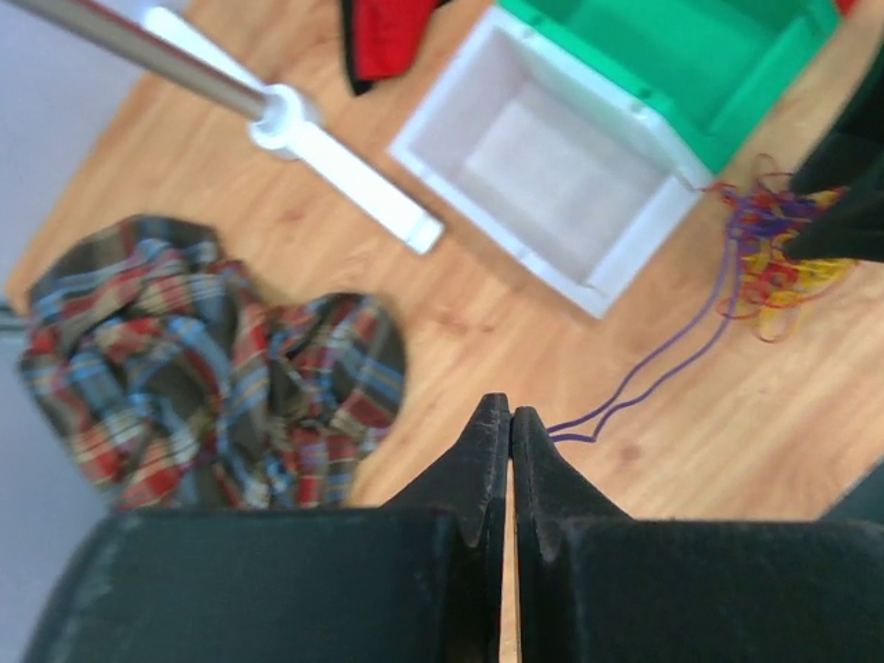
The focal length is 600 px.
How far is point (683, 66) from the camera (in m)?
0.426
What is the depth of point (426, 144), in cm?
41.8
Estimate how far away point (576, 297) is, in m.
0.392
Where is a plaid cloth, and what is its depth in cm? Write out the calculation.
Pixel: (217, 401)
Edges: (21, 360), (404, 364)
Apparent size = √((404 − 21)² + (364 − 360)²) = 383 px
Actual size ≈ 30.8 cm
Depth = focal length × actual size ÷ apparent size = 600 × 30.8 ÷ 383 = 48.3 cm
